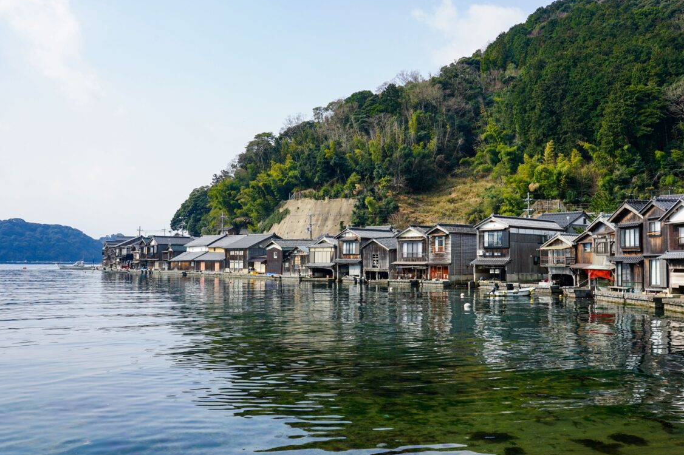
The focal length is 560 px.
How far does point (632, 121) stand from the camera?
69.3m

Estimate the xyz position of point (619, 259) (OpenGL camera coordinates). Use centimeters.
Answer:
(2097, -246, -4191)

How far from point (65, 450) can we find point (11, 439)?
1.63 metres

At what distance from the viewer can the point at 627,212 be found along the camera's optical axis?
42758 mm

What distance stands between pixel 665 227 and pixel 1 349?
39.4 metres

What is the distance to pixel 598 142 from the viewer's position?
73840 millimetres

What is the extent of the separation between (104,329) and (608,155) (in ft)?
211

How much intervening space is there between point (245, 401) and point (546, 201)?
220 feet

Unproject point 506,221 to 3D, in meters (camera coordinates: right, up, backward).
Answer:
(16.60, 0.58, -55.97)

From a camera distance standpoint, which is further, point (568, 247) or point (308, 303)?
point (568, 247)

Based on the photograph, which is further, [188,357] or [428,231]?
[428,231]

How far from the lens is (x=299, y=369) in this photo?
18.3 meters

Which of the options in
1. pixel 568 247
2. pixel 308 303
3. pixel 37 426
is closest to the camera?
pixel 37 426

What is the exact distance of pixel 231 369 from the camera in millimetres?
18432

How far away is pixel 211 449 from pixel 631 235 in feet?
130

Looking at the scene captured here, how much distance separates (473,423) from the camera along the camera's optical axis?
41.7 feet

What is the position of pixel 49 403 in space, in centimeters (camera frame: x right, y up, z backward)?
(-771, -466, -1473)

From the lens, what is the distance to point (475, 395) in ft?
49.2

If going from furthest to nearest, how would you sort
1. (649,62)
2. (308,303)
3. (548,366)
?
(649,62), (308,303), (548,366)

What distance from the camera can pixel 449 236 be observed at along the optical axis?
59.8 metres

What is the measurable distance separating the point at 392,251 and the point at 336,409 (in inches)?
2097

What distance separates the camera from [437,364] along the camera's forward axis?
1919cm

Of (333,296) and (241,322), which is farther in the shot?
(333,296)
